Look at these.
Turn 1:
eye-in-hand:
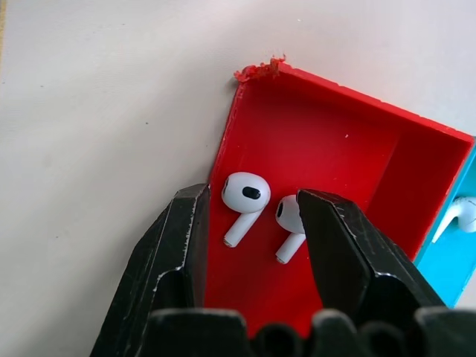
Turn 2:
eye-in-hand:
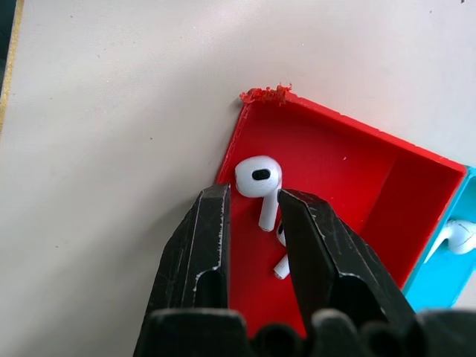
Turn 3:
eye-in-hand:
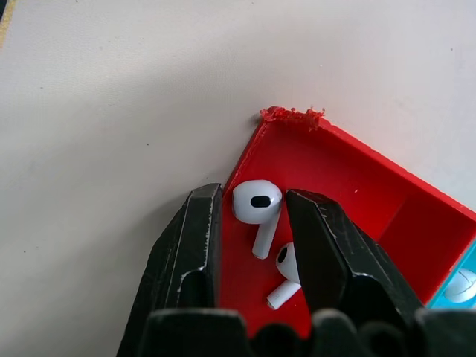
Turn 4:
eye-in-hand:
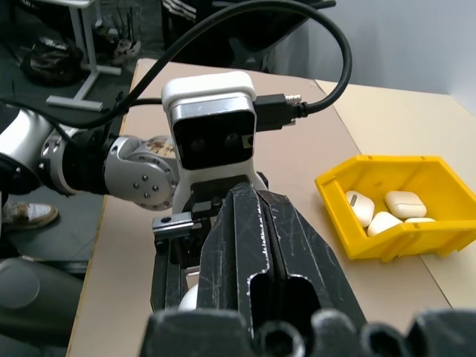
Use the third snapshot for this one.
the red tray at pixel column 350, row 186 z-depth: 4.4 in.
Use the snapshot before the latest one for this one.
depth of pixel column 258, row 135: 4.1 in.
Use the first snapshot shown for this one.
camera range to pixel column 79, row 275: 4.5 in.
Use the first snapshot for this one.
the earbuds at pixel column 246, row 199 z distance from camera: 4.1 in.
